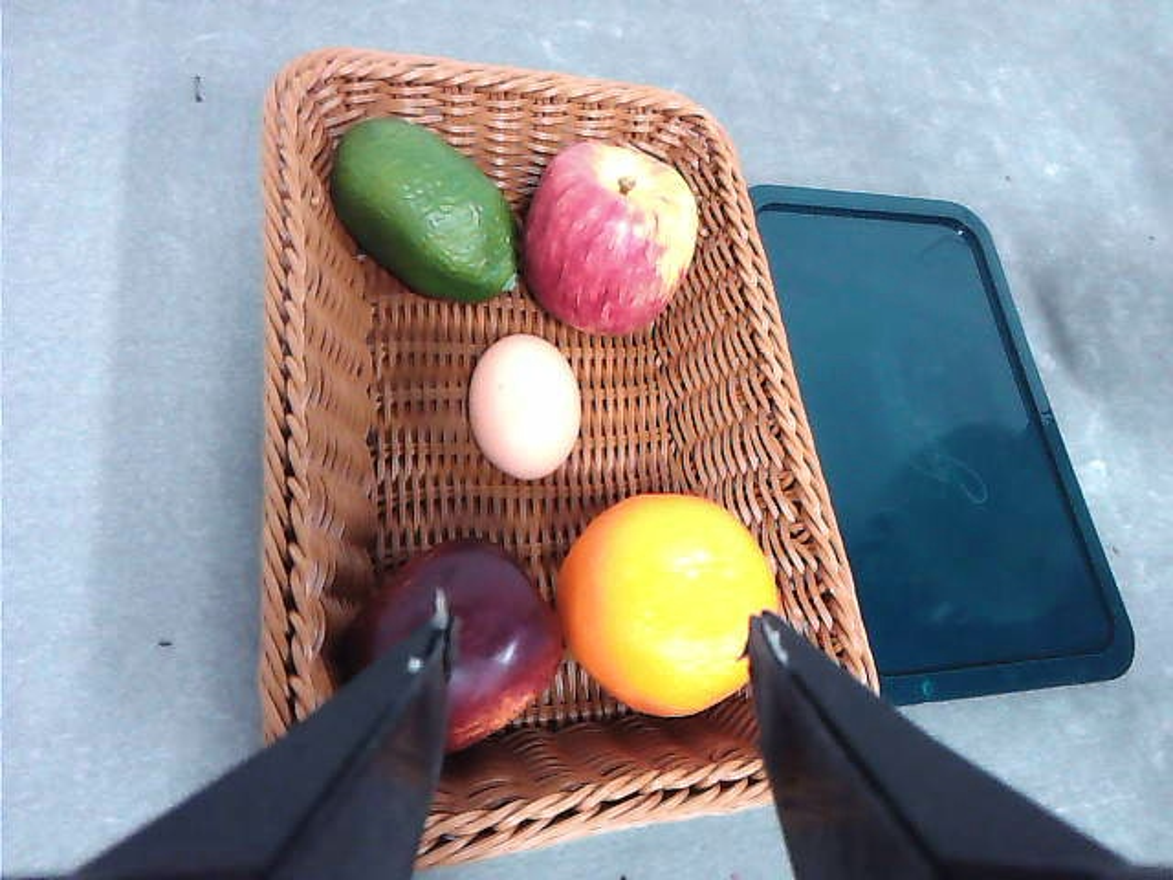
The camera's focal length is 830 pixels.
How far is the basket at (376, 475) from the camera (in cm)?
31.4
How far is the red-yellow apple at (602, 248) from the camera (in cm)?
34.5
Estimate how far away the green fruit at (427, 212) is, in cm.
33.7
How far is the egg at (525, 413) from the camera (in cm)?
33.2
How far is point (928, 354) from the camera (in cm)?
44.4
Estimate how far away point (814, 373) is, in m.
0.417
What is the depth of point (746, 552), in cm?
28.9
